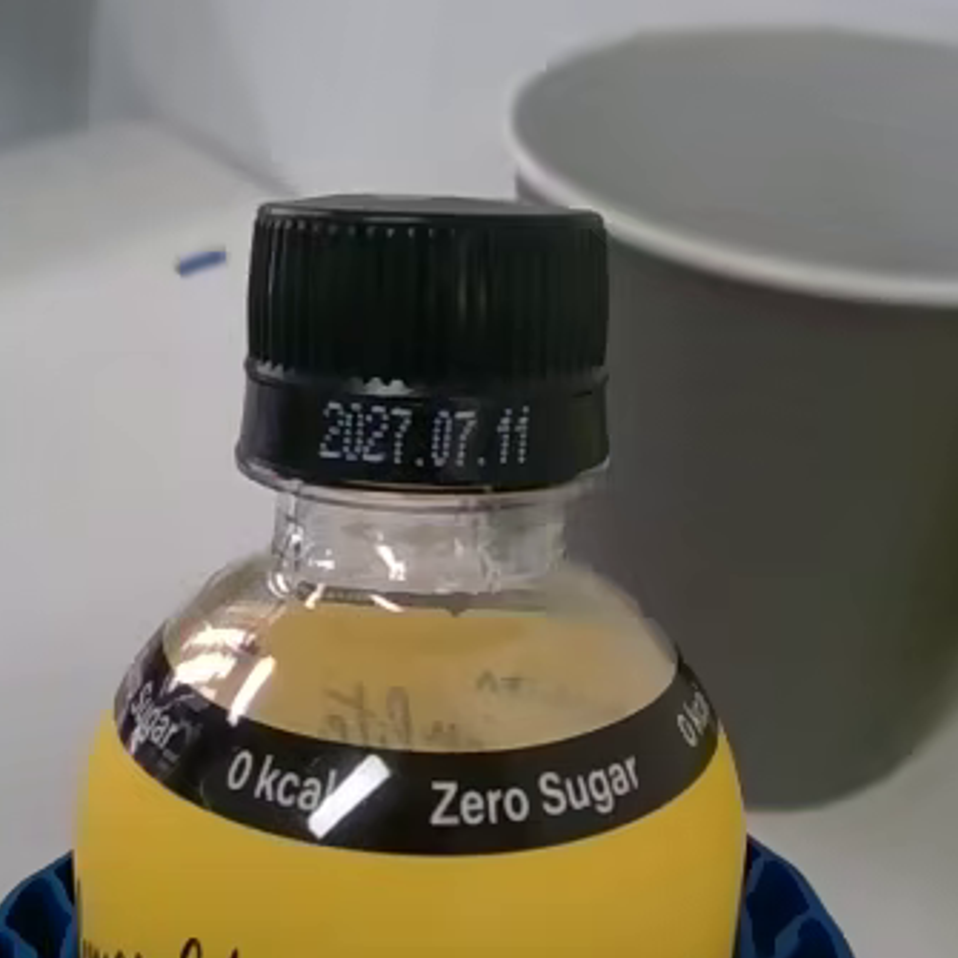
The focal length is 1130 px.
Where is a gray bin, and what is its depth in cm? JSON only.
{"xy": [865, 393], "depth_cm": 28.3}
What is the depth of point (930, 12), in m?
0.40
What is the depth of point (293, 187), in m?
0.79
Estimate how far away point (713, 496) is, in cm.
32.7
